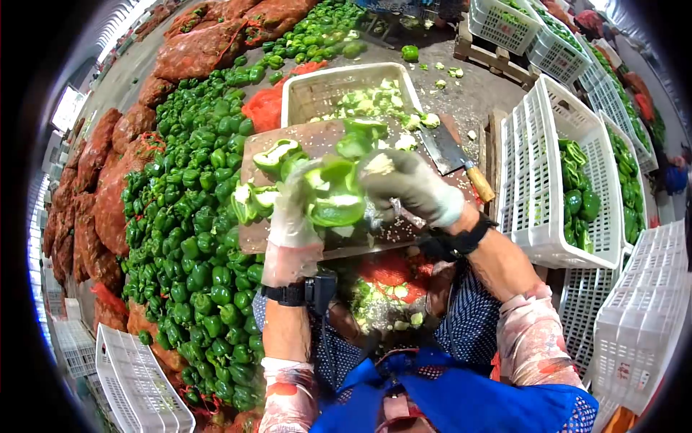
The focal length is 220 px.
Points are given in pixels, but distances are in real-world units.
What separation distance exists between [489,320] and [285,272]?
13.15 inches

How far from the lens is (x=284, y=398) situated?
21.5cm

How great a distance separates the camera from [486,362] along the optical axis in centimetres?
31.3

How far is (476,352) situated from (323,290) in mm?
299

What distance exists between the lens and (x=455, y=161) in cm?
44.9

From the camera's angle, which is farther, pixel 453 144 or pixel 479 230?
pixel 453 144

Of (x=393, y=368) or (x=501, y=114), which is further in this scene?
(x=501, y=114)

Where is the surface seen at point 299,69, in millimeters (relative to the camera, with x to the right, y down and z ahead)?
(-313, -737, 837)

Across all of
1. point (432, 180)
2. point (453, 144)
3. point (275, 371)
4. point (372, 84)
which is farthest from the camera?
point (372, 84)

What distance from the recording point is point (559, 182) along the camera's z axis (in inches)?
12.59

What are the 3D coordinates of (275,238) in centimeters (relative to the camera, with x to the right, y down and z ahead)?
(-11.3, 1.9, 26.1)

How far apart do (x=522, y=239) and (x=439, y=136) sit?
0.33m

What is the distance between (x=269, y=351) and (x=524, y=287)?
379mm

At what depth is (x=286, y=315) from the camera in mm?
282

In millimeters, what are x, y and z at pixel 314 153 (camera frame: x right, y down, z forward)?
(-112, -155, 466)

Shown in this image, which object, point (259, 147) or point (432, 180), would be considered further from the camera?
point (259, 147)

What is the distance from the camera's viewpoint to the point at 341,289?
2.210ft

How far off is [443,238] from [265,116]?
741 millimetres

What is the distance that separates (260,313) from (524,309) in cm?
39.6

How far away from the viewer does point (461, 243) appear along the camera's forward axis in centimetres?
26.2

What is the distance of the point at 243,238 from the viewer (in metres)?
0.44

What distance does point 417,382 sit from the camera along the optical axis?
21.4 cm

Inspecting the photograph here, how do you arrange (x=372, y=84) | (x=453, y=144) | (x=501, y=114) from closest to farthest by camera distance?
(x=453, y=144) < (x=372, y=84) < (x=501, y=114)
